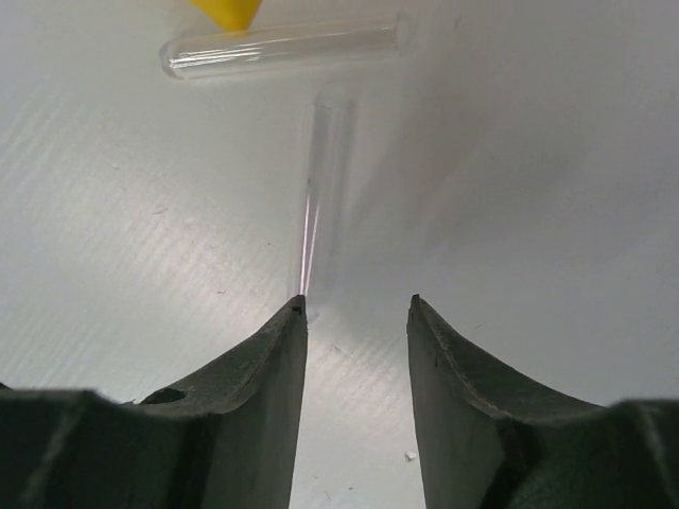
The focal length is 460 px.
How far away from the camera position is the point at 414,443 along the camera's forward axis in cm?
18.3

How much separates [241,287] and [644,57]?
0.526 ft

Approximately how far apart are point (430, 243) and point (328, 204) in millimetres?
39

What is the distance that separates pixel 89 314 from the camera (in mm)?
173

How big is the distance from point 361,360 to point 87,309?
0.339 feet

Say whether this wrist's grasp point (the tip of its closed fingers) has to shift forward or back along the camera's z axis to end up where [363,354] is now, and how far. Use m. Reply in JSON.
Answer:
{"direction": "forward", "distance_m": 0.025}

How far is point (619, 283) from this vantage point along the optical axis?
16.5 centimetres

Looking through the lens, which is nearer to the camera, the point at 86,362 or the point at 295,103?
the point at 295,103

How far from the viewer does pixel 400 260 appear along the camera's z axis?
0.166 m

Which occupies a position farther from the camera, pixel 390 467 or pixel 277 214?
pixel 390 467

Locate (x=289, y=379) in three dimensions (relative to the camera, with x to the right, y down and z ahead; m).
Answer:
(-0.012, 0.029, 0.108)

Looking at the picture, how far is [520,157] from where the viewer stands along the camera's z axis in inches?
6.15

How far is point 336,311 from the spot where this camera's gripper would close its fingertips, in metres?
0.023

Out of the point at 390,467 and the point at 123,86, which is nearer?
the point at 123,86

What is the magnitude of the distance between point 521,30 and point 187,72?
0.111m

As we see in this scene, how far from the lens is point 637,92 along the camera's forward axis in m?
0.150

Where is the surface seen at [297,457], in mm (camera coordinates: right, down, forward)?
(-17, 82, 185)

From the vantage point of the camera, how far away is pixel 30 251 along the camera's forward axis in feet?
0.551

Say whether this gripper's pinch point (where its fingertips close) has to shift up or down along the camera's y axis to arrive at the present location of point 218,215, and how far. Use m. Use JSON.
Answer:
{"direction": "up", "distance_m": 0.031}

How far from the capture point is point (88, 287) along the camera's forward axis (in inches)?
6.72

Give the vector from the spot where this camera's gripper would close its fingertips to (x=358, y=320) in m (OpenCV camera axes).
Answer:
(0.001, 0.008, 0.022)

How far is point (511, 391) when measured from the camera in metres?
0.075

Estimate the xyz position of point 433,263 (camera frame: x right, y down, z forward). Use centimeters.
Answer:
(3.4, 0.3, 16.6)

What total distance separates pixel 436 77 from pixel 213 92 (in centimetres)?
7.4

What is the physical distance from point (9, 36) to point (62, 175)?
0.046m
